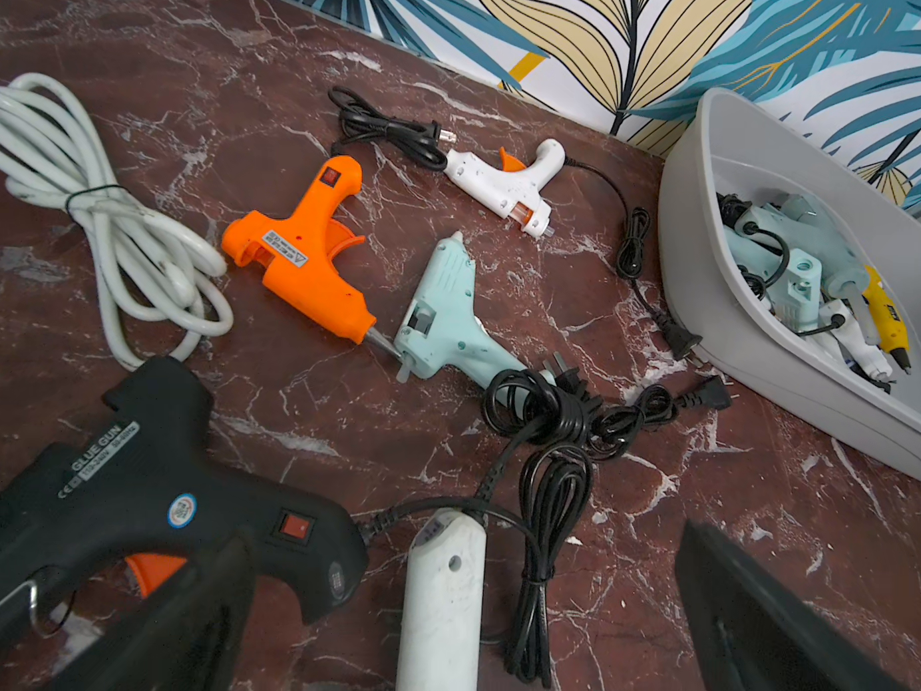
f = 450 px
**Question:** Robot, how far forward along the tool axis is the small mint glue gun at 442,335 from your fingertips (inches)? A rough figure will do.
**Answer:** 7 in.

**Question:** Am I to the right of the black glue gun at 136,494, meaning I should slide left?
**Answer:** Yep.

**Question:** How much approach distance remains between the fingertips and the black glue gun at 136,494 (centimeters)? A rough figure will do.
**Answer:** 7 cm.

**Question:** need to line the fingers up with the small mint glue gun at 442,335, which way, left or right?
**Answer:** Left.

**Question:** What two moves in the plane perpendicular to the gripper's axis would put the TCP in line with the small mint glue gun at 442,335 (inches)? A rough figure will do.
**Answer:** Left by 1 in; down by 3 in.

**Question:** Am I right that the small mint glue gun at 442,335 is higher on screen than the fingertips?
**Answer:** Yep.

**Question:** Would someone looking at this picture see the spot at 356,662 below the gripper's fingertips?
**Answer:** Yep.

